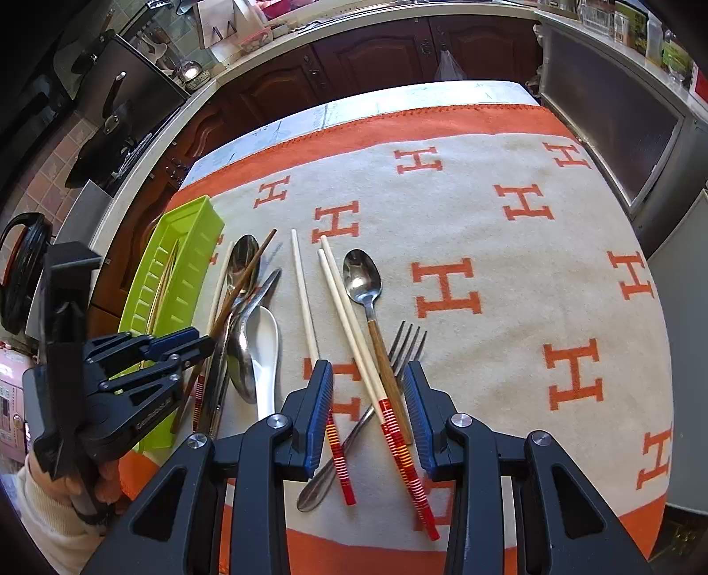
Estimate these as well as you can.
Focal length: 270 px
(1) How far is point (322, 183) from where the picture was taken? Roughly is fine.
Solution: Around 0.27 metres.
(2) Please tell me whether point (305, 426) or point (479, 132) is farther from the camera.
Solution: Point (479, 132).
(3) whether point (474, 273) is farther from the viewer than point (306, 97)
Solution: No.
